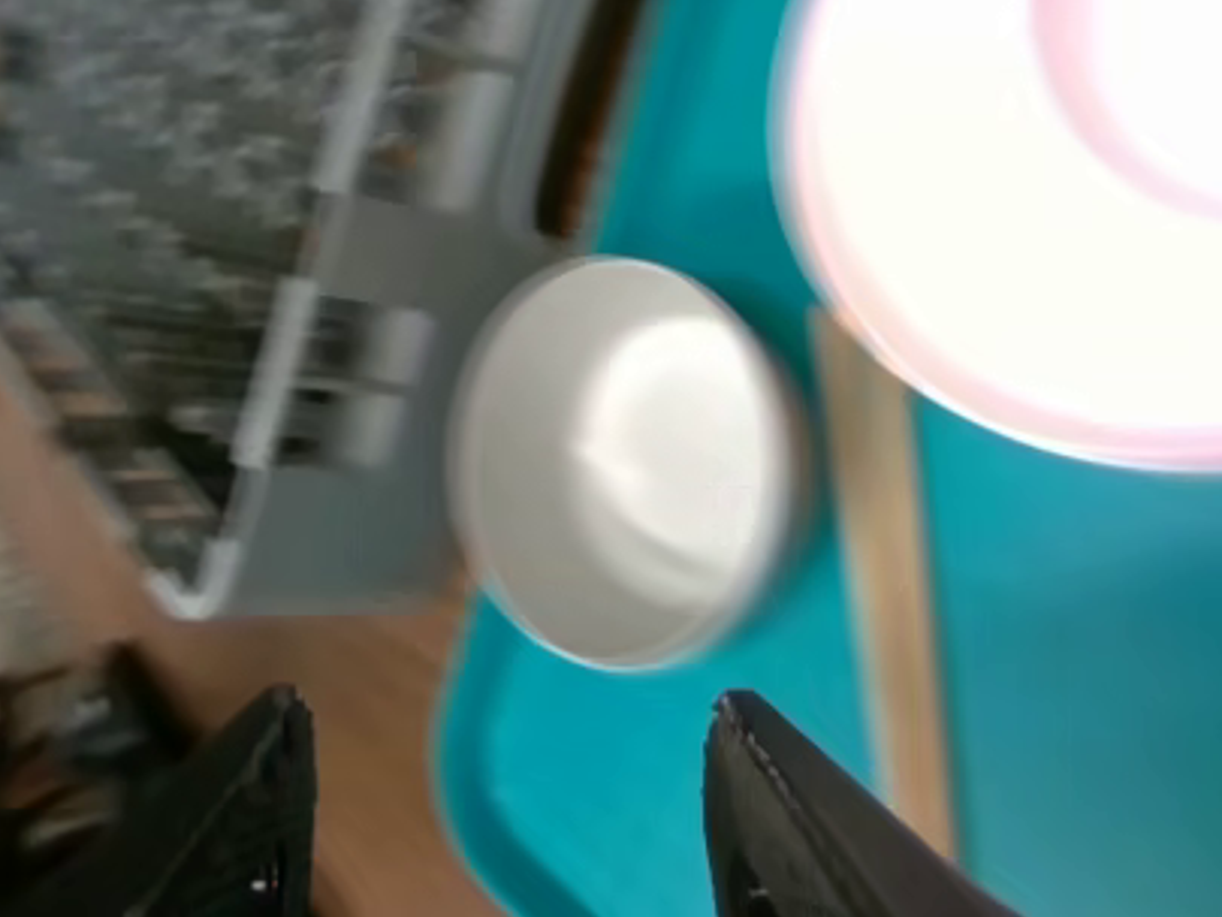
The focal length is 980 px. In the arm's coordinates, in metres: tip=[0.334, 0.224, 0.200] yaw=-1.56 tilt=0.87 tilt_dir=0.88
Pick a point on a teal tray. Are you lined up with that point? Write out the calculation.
Teal tray: pixel (1214, 628)
Going straight down, the gripper lands at: (1053, 577)
Offset right in the picture ~ 0.033 m
Offset up in the picture ~ -0.009 m
Picture right, in the arm's axes = (cos(yaw), sin(yaw)) = (cos(-1.56), sin(-1.56)) = (0.011, -1.000)
Picture up, in the arm's axes = (-sin(yaw), cos(yaw)) = (1.000, 0.011)
Move = offset right * picture right + offset up * picture up = 0.033 * (0.011, -1.000) + (-0.009) * (1.000, 0.011) = (-0.009, -0.033) m
New position = tip + move = (0.334, 0.224) + (-0.009, -0.033) = (0.325, 0.191) m
Distance to move = sqrt((-0.009)**2 + (-0.033)**2) = 0.034 m
Lined up (within 0.02 m)? 0.034 >= 0.02, so no
